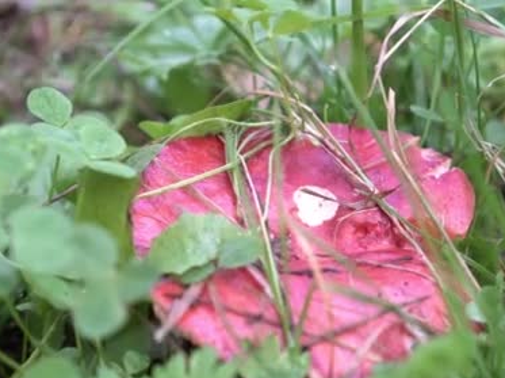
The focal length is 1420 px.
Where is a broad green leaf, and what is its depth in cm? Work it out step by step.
Position in the image: (199, 121)
Edges: (146, 133), (251, 109)
Apparent span = sqrt((251 - 146)^2 + (133 - 109)^2) = 108 px
Physical span: about 3.3 cm
Depth = focal length * physical span / apparent span = 1420 * 3.3 / 108 = 43.4 cm
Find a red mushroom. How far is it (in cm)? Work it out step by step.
Position in the image: (321, 252)
Edges: (134, 225), (462, 236)
Apparent span = sqrt((462 - 134)^2 + (236 - 225)^2) = 328 px
Physical span: about 9.1 cm
Depth = focal length * physical span / apparent span = 1420 * 9.1 / 328 = 39.4 cm
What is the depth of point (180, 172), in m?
0.418
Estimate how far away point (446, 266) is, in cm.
39.9
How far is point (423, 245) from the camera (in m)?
0.408
